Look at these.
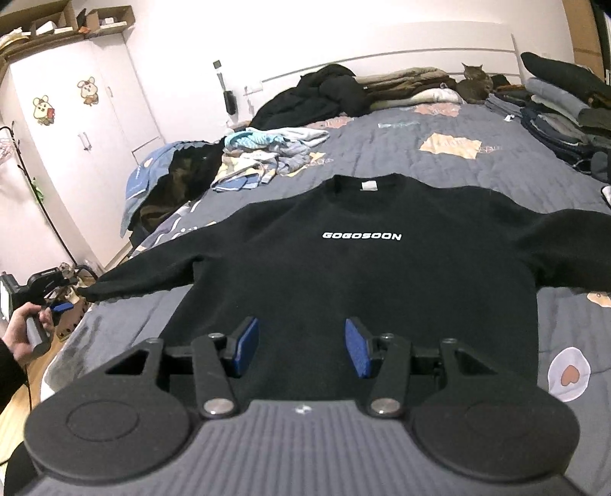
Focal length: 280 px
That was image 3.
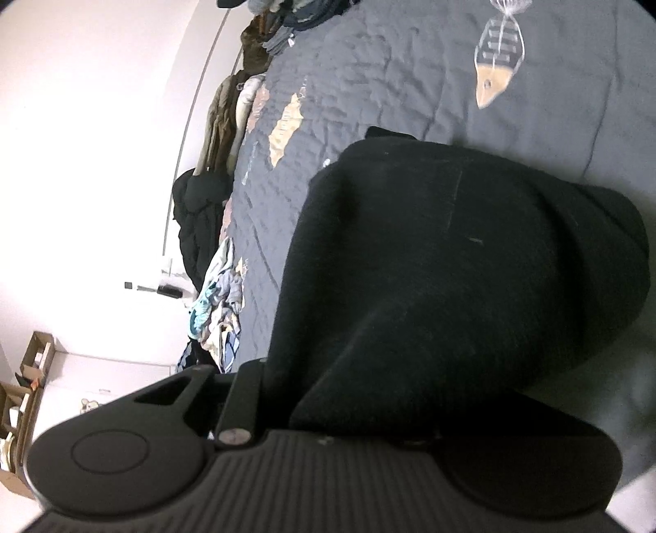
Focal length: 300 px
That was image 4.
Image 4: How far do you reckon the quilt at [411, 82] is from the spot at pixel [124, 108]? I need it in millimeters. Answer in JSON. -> {"result_mm": 1763}
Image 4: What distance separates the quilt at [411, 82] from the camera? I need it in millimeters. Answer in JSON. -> {"result_mm": 310}
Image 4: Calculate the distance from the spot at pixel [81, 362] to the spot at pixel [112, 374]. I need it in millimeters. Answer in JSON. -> {"result_mm": 341}
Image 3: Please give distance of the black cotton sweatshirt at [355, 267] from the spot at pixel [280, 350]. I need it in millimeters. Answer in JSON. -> {"result_mm": 160}
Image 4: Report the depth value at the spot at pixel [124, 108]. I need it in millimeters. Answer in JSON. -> {"result_mm": 1287}
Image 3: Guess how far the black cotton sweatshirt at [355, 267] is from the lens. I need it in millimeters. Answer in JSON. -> {"result_mm": 403}
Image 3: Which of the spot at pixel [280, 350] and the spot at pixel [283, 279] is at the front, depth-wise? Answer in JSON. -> {"result": "spot at pixel [280, 350]"}
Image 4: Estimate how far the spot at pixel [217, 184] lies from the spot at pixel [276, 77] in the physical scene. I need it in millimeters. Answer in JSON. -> {"result_mm": 577}
